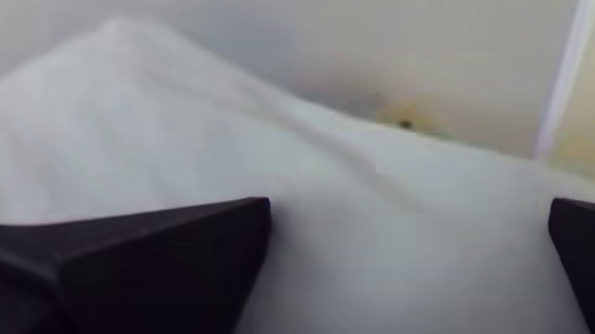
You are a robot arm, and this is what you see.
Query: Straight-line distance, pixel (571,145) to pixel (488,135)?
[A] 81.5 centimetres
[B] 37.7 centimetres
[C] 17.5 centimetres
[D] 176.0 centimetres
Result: C
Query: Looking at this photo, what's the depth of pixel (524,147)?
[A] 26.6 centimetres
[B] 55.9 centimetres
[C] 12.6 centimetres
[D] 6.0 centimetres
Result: B
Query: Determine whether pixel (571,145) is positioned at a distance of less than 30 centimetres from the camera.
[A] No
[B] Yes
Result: A
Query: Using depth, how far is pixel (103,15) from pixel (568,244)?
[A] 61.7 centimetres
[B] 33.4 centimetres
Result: B
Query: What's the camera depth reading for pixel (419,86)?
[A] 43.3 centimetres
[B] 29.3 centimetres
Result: A
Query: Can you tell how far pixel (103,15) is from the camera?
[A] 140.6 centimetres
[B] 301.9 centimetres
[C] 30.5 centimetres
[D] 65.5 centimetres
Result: C
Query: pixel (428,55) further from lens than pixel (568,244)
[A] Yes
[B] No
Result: A
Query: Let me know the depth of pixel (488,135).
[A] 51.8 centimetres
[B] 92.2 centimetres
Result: A
